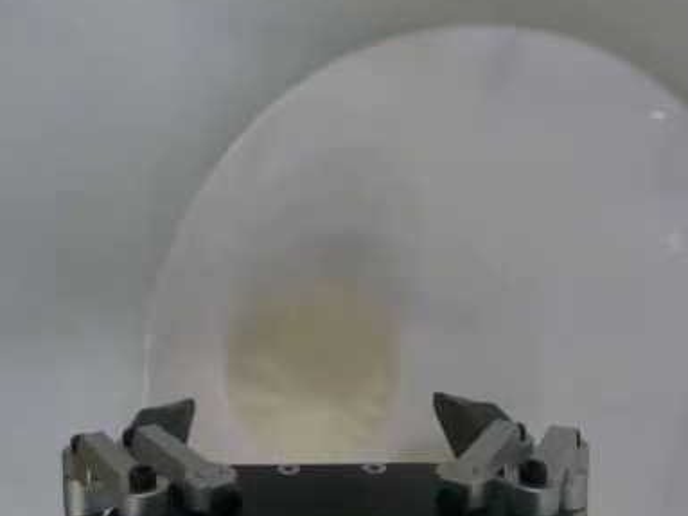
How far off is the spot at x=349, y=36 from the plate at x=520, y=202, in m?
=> About 0.115m
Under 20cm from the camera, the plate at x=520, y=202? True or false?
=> False
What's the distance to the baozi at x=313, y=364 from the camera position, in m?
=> About 0.282m
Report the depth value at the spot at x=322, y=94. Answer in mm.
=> About 259mm
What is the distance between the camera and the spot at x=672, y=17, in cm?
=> About 31.8cm
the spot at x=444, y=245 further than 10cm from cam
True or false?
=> True
